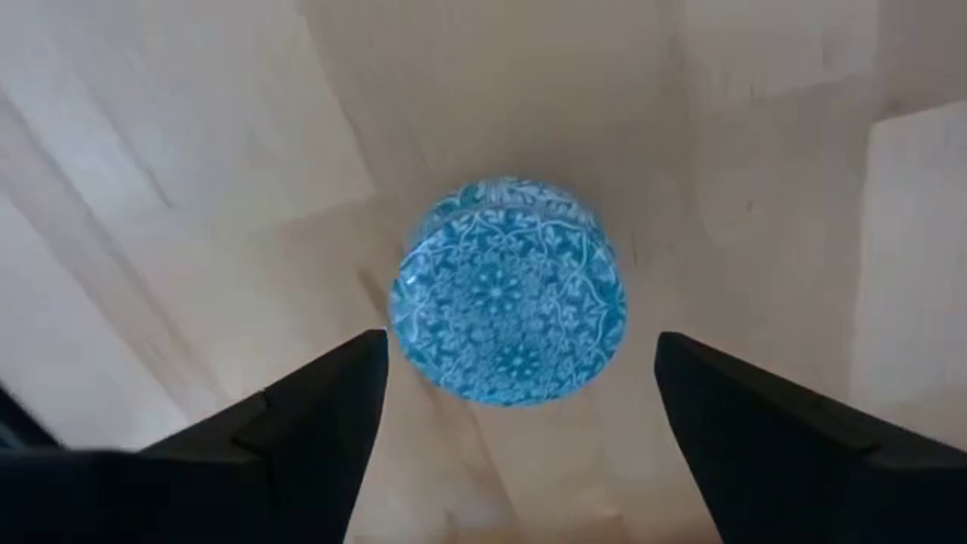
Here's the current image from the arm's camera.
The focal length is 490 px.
1. What's the actual width across the blue tin near (509,292)? Report lengths in centimetres. A rough figure will do.
Roughly 6 centimeters
2. What is the depth value of the blue tin near (509,292)? Report lengths in centimetres. A rough figure will do.
Roughly 11 centimeters
